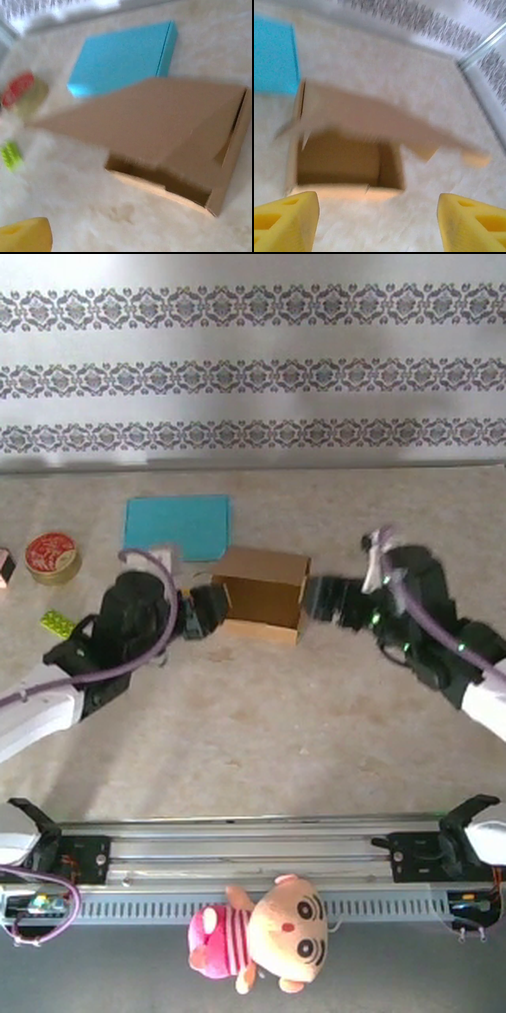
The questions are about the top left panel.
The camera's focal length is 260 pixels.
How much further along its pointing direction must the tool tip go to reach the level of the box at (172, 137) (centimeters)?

Something like 11.3 cm.

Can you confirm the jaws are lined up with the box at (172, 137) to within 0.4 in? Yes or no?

no

